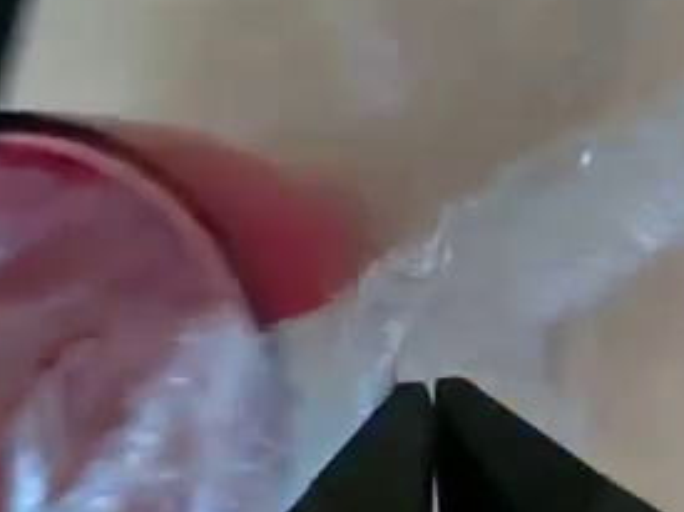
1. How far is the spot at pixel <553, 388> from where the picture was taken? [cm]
20.7
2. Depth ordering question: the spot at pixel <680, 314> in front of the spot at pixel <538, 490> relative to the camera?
Nope
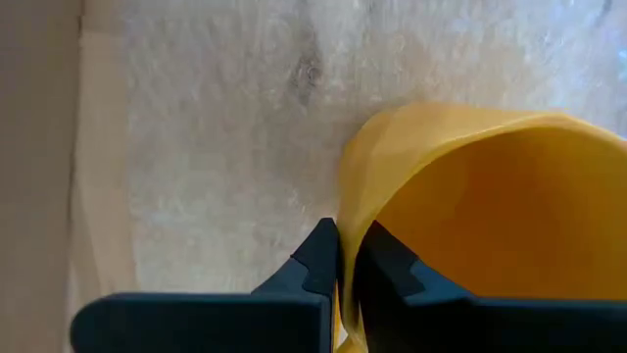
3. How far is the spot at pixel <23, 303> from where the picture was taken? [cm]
17.8
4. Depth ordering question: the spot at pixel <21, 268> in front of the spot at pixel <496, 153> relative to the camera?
Nope
